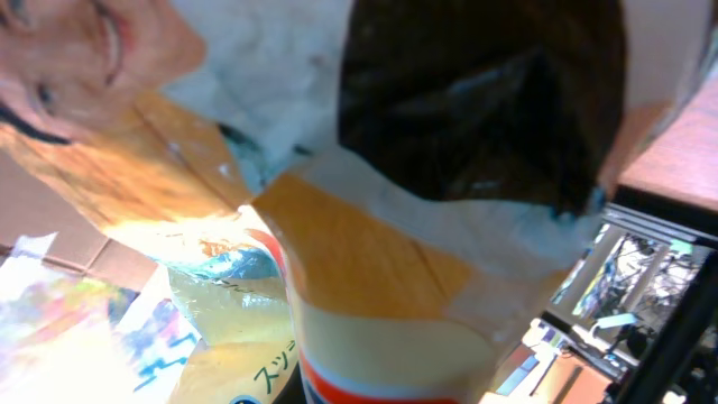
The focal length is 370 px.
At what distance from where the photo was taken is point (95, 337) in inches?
31.25

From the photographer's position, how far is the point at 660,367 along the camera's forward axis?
304 mm

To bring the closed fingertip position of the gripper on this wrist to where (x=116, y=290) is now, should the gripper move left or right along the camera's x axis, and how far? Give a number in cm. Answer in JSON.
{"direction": "left", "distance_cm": 52.2}

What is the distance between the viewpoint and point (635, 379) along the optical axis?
310 millimetres

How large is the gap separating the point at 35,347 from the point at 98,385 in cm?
16.3

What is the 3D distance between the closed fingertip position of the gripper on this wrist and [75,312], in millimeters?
909

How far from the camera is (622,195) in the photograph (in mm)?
354

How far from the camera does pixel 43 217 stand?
2.206 ft

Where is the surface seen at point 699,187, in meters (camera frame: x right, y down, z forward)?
(0.273, -0.010, 0.287)

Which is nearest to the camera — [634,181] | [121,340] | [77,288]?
[634,181]

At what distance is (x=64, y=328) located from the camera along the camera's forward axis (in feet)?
2.478

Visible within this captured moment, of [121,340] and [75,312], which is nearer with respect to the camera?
[75,312]

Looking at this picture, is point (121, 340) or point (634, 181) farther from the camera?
point (121, 340)

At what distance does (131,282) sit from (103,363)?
20.3cm

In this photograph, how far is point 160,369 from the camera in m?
0.884

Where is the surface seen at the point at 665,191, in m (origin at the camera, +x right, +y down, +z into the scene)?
(0.273, -0.008, 0.317)

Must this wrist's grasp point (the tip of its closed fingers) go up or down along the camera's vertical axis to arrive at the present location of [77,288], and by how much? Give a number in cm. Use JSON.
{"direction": "down", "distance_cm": 14.9}

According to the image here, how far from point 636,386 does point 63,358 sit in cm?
99.3

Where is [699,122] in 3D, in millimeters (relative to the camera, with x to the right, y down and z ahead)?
(222, -50, 233)

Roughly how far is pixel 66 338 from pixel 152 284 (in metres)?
0.188

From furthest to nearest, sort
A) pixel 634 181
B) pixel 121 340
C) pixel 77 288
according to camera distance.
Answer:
1. pixel 121 340
2. pixel 77 288
3. pixel 634 181

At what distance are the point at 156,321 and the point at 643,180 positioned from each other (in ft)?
3.126

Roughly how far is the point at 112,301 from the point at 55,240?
0.178m

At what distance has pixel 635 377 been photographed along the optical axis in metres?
0.311

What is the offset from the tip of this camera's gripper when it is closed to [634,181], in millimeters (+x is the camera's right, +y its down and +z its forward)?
(257, -52, 237)

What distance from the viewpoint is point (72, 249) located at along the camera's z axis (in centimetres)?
71.6
